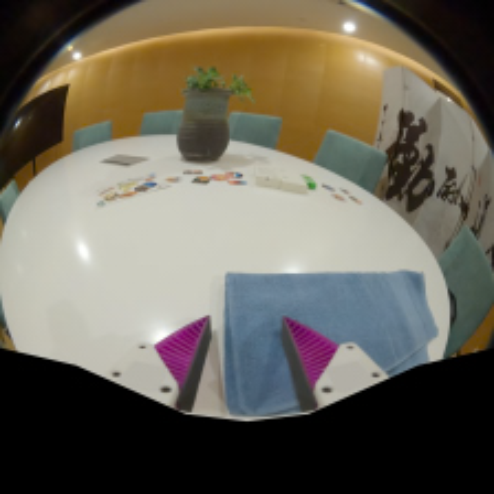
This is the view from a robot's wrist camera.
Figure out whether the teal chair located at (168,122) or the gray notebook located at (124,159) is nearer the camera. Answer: the gray notebook
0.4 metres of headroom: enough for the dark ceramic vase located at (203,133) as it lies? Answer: yes
